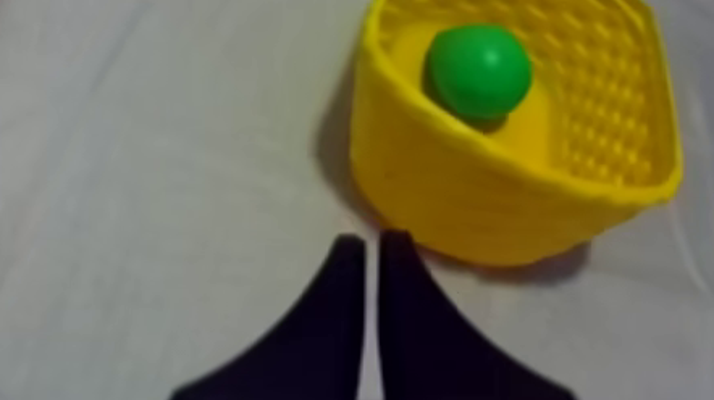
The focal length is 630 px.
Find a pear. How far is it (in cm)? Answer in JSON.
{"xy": [477, 73], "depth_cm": 36.3}
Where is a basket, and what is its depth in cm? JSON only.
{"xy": [483, 191], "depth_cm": 26.8}
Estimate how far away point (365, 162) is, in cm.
30.1
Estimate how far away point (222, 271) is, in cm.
27.6
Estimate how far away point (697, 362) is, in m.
0.35
